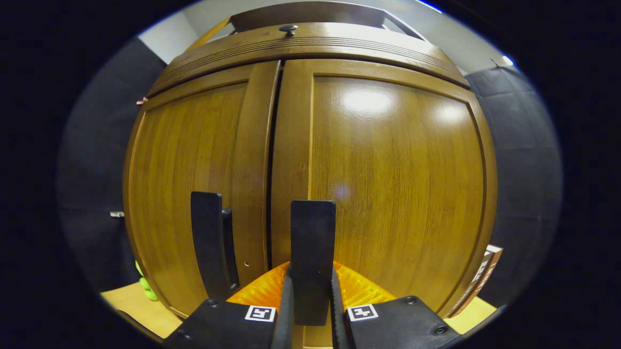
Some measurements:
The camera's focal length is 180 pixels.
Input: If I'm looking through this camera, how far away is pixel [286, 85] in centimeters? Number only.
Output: 15.5
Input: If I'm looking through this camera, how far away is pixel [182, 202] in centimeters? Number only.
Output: 14.8
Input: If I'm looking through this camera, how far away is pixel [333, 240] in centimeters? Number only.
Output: 10.1
